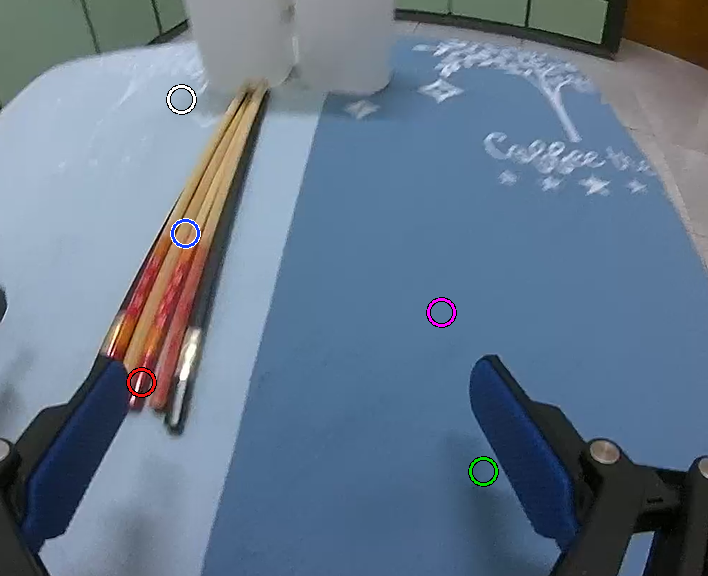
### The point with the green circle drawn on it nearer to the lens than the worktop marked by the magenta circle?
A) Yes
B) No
A

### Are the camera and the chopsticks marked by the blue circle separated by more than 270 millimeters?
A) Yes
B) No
B

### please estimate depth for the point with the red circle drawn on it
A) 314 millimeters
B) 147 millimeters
B

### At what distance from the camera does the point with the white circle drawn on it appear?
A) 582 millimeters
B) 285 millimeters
B

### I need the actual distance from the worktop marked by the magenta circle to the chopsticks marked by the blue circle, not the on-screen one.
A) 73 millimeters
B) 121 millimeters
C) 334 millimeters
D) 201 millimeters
B

